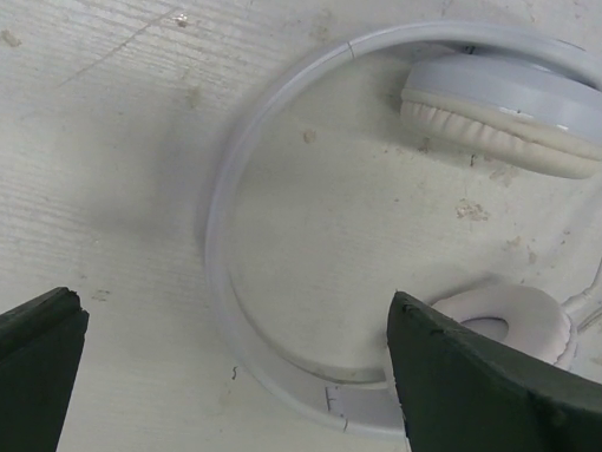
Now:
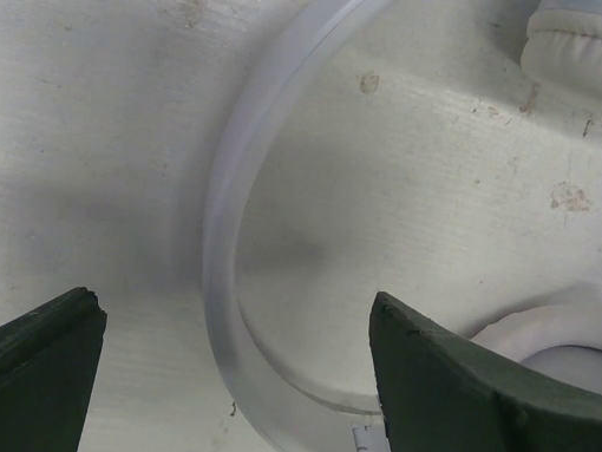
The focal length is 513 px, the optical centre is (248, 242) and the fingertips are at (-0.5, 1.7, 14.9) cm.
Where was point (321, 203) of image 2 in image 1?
[285, 217]
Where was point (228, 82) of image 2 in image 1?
[217, 140]
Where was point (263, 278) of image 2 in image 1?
[251, 272]
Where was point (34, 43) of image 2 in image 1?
[101, 122]
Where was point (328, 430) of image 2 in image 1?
[308, 387]
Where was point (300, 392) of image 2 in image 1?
[283, 360]
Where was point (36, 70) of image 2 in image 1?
[101, 138]
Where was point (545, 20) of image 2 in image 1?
[406, 95]
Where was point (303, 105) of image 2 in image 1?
[266, 151]
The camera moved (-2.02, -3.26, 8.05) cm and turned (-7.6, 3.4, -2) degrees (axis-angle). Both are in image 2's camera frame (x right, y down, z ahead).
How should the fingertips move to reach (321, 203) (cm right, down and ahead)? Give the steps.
In image 1: (285, 217)
Lens distortion: small
Without the rotation = (285, 217) rotated by (7.6, -3.4, 2) degrees = (257, 149)
Shift in x = 257 − 321 = -64 px
Pixels from centre = 257 − 248 = 9 px
Depth = (focal length × move right − pixels from centre × move ahead) ÷ shift = (513 × (-2.02) − 9 × 8.05) ÷ (-64) = (-1036.26 − 72.45) ÷ (-64) = -1108.71 ÷ (-64) = 17.3 cm
Right of the camera = (x − centre x) × depth ÷ focal length = (321 − 248) × 17.3 ÷ 513 = 2.5 cm
Down from the camera = (y − centre y) × depth ÷ focal length = (203 − 242) × 17.3 ÷ 513 = -1.3 cm
Offset = (right, down, depth) − fingertips = (2.5, -1.3, 17.3) − (-0.5, 1.7, 14.9) = (3.0, -3.0, 2.4) cm
Between the fingers? no
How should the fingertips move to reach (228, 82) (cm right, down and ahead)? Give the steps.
In image 1: (217, 140)
Lens distortion: small
Without the rotation = (217, 140) rotated by (7.6, -3.4, 2) degrees = (190, 65)
Shift in x = 190 − 228 = -38 px
Pixels from centre = 190 − 248 = -58 px
Depth = (focal length × move right − pixels from centre × move ahead) ÷ shift = (513 × (-2.02) − (-58) × 8.05) ÷ (-38) = (-1036.26 − (-466.9)) ÷ (-38) = -569.36 ÷ (-38) = 15.0 cm
Right of the camera = (x − centre x) × depth ÷ focal length = (228 − 248) × 15.0 ÷ 513 = -0.6 cm
Down from the camera = (y − centre y) × depth ÷ focal length = (82 − 242) × 15.0 ÷ 513 = -4.7 cm
Offset = (right, down, depth) − fingertips = (-0.6, -4.7, 15.0) − (-0.5, 1.7, 14.9) = (-0.1, -6.4, 0.1) cm
Between the fingers? no
